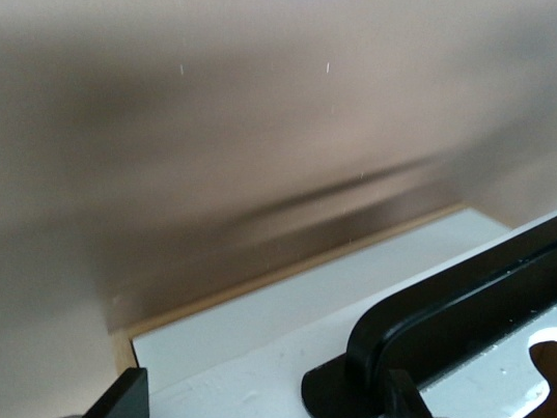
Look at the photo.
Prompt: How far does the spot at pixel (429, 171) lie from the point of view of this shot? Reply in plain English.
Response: The z-distance from the camera to the spot at pixel (429, 171) is 36.7 cm.

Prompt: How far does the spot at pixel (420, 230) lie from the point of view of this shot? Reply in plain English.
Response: The z-distance from the camera to the spot at pixel (420, 230) is 37.6 cm.

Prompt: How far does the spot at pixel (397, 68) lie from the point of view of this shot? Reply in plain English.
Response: The z-distance from the camera to the spot at pixel (397, 68) is 29.9 cm.

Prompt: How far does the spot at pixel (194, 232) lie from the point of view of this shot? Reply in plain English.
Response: The z-distance from the camera to the spot at pixel (194, 232) is 27.5 cm.

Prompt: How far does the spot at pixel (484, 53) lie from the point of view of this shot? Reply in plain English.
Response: The z-distance from the camera to the spot at pixel (484, 53) is 33.6 cm.

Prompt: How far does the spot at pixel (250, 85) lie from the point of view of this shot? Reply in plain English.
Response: The z-distance from the camera to the spot at pixel (250, 85) is 24.9 cm.

